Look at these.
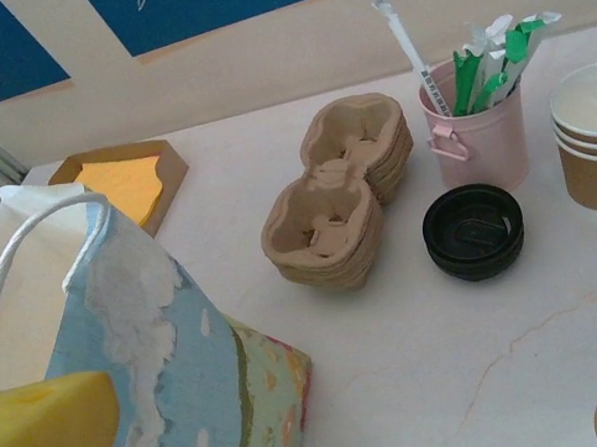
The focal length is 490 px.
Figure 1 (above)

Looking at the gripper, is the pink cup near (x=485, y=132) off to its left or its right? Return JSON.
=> {"estimate": "right"}
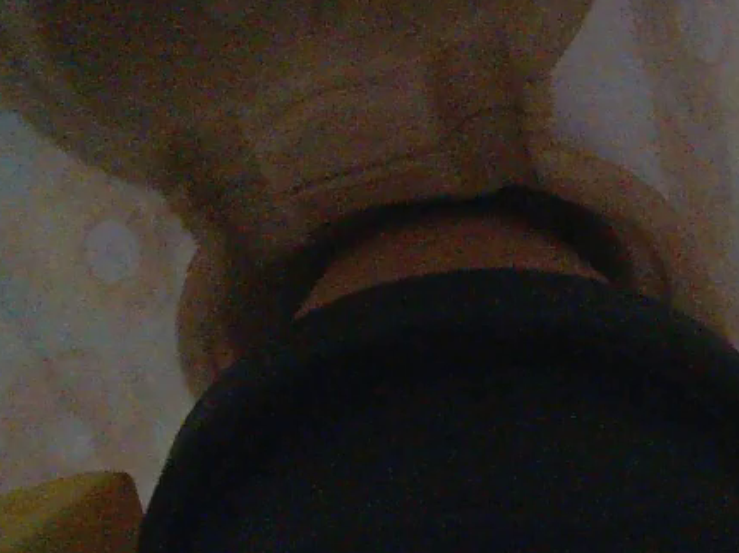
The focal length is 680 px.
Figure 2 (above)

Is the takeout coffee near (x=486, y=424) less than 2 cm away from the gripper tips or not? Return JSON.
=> {"estimate": false}
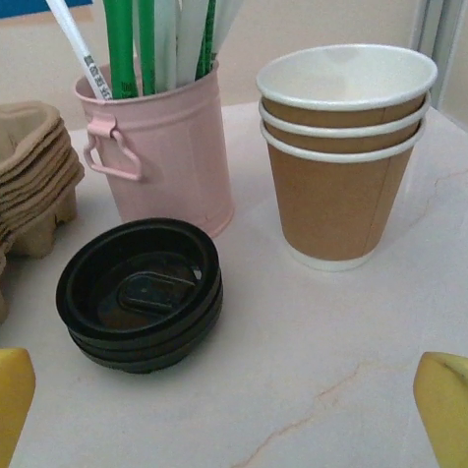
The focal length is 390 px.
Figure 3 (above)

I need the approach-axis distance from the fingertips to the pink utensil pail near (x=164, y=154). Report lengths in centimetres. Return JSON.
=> {"estimate_cm": 16.1}
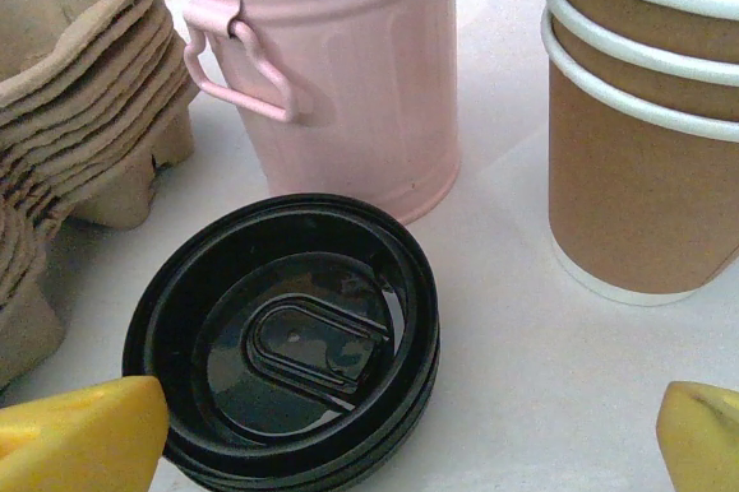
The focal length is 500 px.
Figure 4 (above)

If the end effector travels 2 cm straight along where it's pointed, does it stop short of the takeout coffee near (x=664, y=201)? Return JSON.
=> {"estimate": true}
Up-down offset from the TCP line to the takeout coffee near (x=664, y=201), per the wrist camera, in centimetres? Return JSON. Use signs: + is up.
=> {"up_cm": 1.9}
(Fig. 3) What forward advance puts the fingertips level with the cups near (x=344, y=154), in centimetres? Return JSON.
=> {"estimate_cm": 11.2}
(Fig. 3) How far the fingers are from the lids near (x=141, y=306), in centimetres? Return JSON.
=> {"estimate_cm": 12.8}
